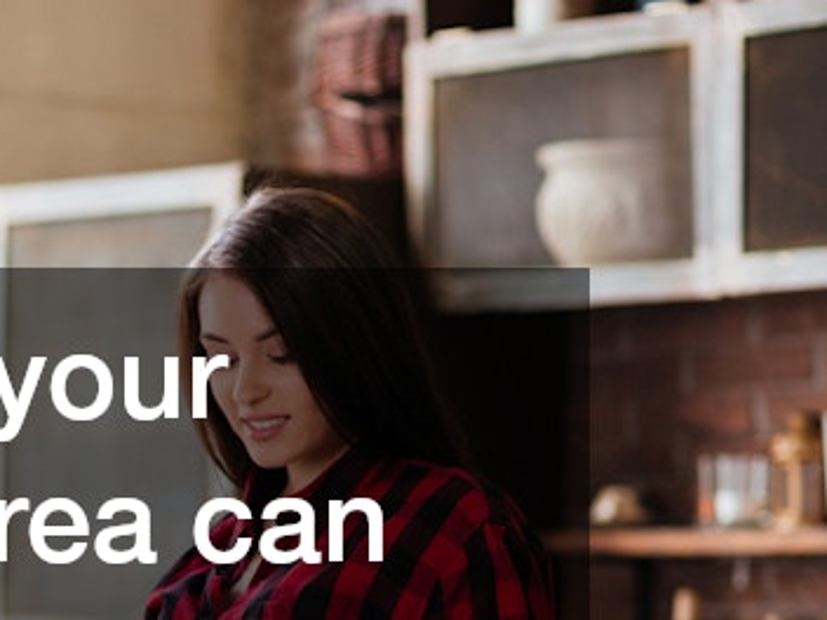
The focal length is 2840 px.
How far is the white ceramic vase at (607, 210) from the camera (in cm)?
477.7
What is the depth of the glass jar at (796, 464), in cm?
476.2
